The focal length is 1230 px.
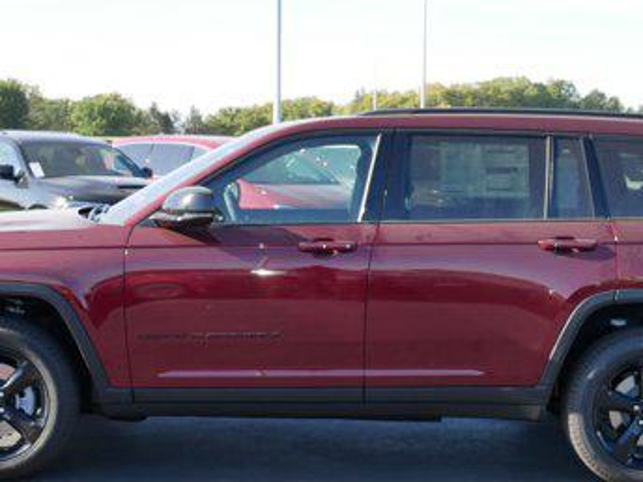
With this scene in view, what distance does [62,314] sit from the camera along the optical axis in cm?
572

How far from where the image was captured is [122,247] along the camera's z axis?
575 centimetres

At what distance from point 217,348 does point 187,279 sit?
0.35 metres

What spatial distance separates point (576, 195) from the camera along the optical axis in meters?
5.80

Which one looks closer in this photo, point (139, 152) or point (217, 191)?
point (217, 191)

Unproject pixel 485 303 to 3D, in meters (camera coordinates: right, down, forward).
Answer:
(0.76, 0.29, 5.67)

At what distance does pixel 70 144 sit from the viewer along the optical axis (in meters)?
16.3

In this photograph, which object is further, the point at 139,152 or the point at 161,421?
the point at 139,152

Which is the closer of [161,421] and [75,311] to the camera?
[75,311]

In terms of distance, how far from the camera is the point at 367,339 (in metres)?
5.69

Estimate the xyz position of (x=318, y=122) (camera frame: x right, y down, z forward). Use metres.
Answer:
(-0.01, -0.57, 5.93)

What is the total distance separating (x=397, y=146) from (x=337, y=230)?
51 centimetres

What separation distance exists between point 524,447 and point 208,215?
2.28m

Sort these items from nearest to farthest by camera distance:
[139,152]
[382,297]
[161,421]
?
[382,297]
[161,421]
[139,152]

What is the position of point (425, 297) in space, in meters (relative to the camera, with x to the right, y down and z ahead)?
(0.48, 0.26, 5.66)

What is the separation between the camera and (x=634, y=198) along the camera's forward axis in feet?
19.1

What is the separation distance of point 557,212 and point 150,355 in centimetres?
203

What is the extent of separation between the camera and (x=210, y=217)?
5.63 meters

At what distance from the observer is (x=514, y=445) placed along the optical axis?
668cm

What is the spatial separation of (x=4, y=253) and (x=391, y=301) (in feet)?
5.98

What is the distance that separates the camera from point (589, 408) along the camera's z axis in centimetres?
575

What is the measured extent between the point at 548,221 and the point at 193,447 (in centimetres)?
228

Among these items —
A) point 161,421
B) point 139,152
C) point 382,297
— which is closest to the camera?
point 382,297
